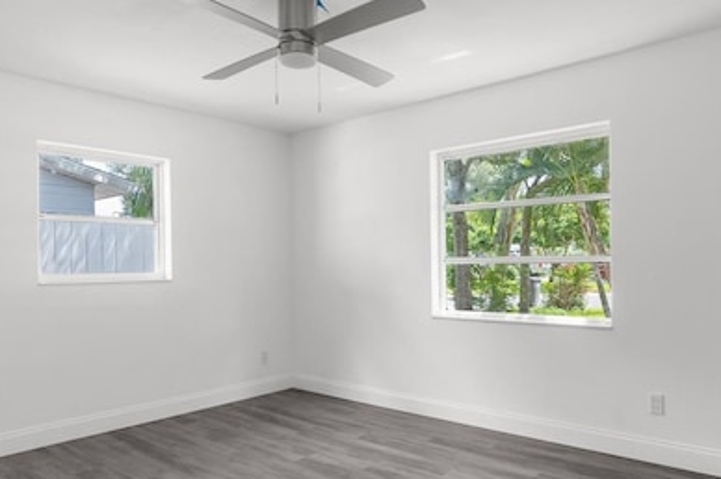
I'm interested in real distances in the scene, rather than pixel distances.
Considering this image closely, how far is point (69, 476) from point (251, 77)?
2878mm

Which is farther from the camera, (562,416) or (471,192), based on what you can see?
(471,192)

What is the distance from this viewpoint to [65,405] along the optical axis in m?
4.14

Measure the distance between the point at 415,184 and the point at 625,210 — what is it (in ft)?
5.81

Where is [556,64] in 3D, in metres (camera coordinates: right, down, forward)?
(1.36, -1.21, 3.76)

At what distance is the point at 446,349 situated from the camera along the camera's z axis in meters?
4.44

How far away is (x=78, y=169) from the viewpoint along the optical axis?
443cm

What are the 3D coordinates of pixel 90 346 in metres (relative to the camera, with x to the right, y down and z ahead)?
(-2.07, 0.83, 4.30)

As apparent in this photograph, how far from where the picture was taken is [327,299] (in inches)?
212

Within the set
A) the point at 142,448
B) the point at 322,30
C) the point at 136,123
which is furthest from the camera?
the point at 136,123

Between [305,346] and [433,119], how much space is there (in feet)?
8.56

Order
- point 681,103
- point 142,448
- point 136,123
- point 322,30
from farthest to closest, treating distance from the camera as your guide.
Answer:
point 136,123 → point 142,448 → point 681,103 → point 322,30

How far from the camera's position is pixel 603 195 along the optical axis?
12.1ft

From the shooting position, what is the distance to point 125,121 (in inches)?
181

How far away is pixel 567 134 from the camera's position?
3904mm

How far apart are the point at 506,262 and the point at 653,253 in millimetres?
1107

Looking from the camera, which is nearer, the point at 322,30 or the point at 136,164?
the point at 322,30

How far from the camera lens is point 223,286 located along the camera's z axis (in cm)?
519

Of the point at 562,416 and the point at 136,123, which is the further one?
the point at 136,123

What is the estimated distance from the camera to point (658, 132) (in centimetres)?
340

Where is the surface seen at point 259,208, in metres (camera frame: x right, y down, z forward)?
(-1.00, -0.30, 5.53)

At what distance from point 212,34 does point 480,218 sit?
2.41 m

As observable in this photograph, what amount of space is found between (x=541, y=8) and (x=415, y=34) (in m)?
0.74
